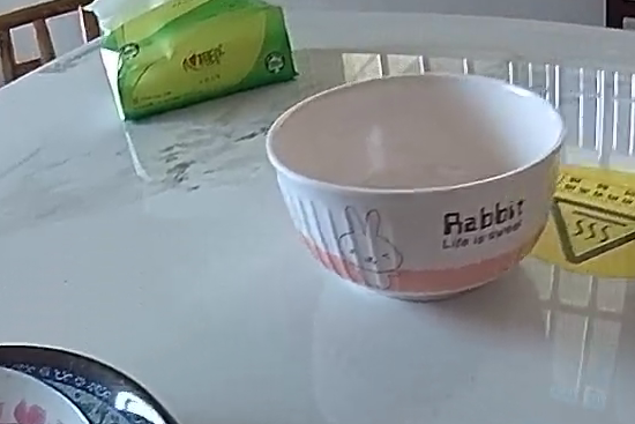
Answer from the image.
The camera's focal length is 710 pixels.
Prompt: How wide does the hand have to open to take the bowl located at (417, 148)?
a. 6.6 centimeters b. 4.7 centimeters c. 9.3 centimeters d. 3.3 centimeters
Response: c

Prompt: Is it the bowl located at (417, 148) or the green tissue pack that's farther from the camera?
a. the bowl b. the green tissue pack
Response: b

